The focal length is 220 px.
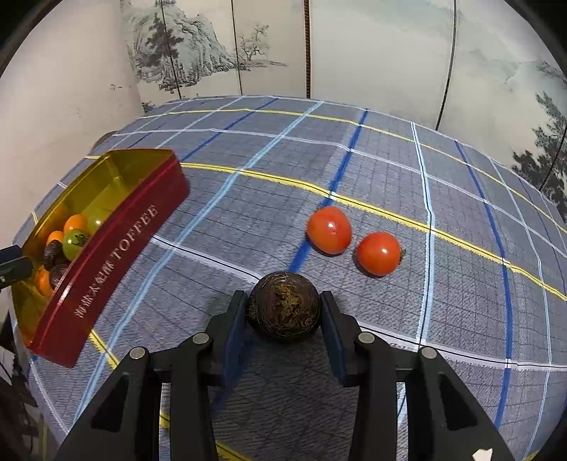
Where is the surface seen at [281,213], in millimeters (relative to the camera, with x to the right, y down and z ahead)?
(0, -24, 188)

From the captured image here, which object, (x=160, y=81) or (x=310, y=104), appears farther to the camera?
(x=160, y=81)

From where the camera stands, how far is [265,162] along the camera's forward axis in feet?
0.801

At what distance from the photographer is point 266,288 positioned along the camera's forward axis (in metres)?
0.106

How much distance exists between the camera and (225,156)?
0.261m

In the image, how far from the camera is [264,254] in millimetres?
161

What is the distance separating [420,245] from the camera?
161 millimetres

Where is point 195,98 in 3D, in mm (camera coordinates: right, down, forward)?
(-265, -438, 530)

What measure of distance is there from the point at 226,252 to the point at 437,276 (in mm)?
170

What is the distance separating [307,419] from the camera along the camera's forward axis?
0.296ft

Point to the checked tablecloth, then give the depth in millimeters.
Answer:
(247,213), 192 millimeters

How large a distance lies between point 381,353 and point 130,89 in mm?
2035

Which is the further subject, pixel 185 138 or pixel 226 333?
pixel 185 138

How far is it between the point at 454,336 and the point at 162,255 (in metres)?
0.240

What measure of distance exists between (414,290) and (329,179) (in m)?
0.137

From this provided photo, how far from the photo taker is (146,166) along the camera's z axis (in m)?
0.221

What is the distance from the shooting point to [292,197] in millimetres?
200

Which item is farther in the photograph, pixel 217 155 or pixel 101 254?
pixel 217 155
